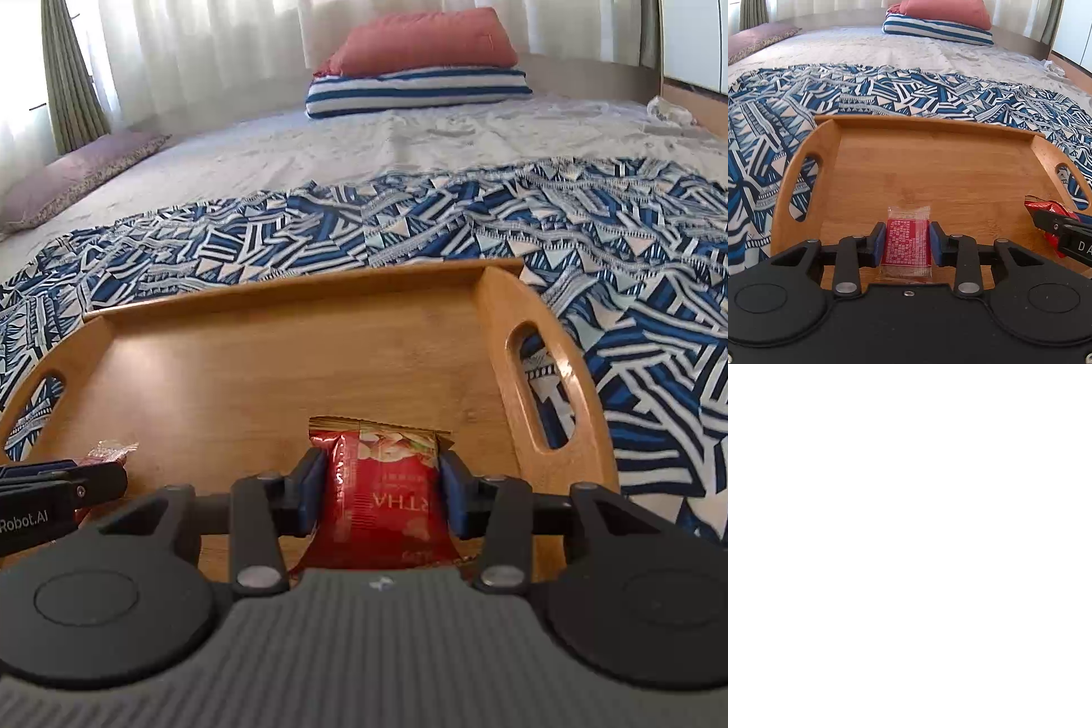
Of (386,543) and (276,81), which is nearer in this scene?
(386,543)

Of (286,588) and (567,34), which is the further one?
(567,34)

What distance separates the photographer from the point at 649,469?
0.167 meters

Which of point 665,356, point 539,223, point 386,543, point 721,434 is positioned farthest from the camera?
point 539,223

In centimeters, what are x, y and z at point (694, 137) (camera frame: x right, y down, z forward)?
(76.4, -53.0, 63.4)

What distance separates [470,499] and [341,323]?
200mm

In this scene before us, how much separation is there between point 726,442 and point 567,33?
158.2 cm

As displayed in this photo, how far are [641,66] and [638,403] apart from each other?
167.6 centimetres

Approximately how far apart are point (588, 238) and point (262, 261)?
311 millimetres

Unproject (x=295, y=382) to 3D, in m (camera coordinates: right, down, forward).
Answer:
(-0.041, 0.011, 0.245)

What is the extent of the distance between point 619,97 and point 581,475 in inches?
66.44

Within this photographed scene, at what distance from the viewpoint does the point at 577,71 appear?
3.615 feet

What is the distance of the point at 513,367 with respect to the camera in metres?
0.218

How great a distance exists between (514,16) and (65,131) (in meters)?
1.740

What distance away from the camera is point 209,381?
25.7cm

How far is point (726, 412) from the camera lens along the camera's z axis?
17.6 cm

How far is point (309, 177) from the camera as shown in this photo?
1.871ft

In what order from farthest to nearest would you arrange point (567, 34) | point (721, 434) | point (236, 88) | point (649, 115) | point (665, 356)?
point (236, 88)
point (567, 34)
point (649, 115)
point (665, 356)
point (721, 434)

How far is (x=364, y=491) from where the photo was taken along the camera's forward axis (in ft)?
0.388

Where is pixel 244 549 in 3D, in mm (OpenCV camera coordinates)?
(-21, 32, 64)

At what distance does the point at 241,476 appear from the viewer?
0.201 metres

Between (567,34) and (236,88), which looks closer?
(567,34)

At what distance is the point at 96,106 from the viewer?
3.928 ft
